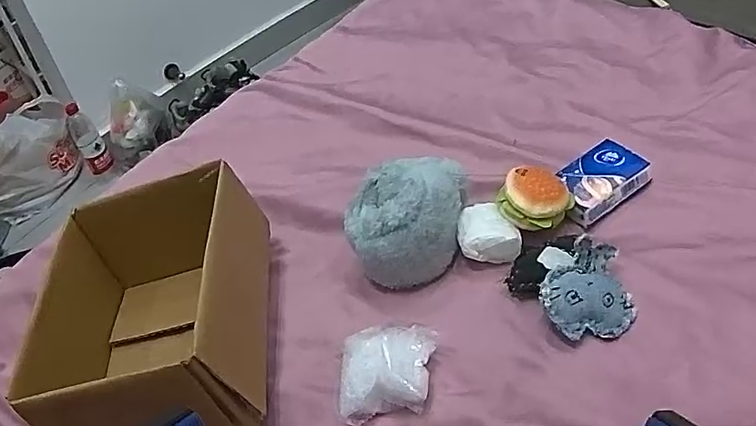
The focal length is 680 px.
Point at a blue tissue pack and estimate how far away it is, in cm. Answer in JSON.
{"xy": [610, 172], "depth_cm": 48.5}
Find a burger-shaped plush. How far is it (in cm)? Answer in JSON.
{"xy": [535, 197], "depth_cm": 45.6}
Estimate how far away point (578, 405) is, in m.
0.376
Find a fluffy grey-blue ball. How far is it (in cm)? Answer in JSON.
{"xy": [403, 213], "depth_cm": 43.5}
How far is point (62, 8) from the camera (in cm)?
129.6
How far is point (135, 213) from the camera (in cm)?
50.3
